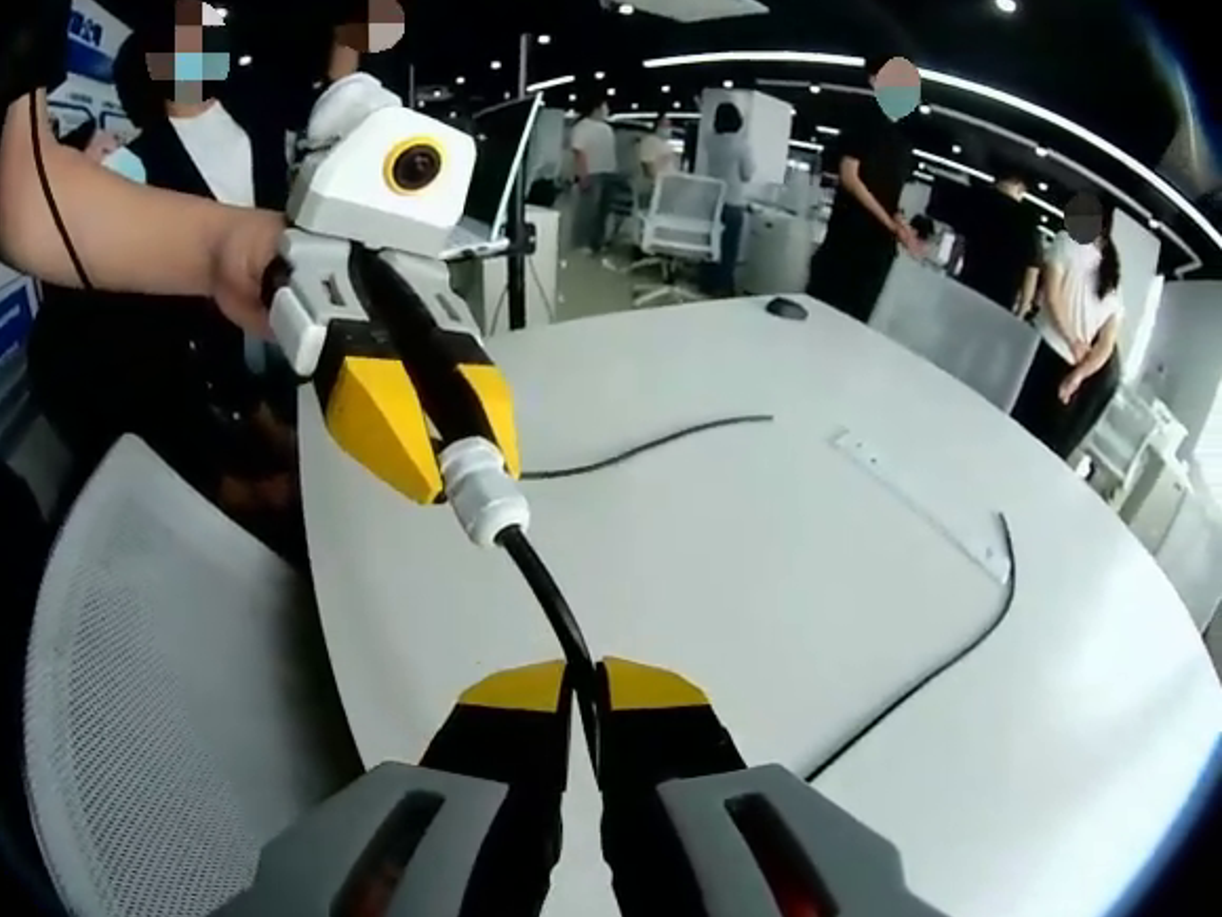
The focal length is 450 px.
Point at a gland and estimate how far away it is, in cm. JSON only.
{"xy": [481, 494], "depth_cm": 11.9}
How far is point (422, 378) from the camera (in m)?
0.158
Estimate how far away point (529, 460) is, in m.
0.442
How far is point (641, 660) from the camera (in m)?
0.277
